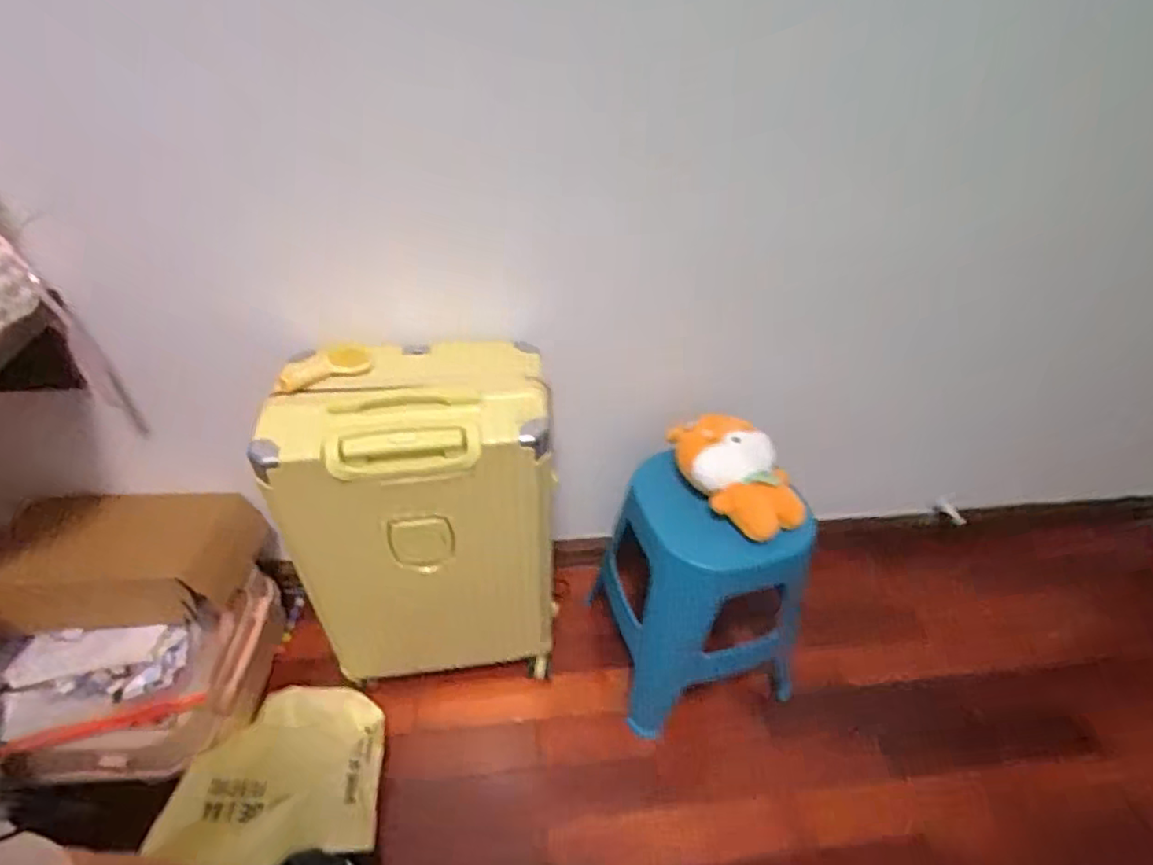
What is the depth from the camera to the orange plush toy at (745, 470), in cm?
100.9
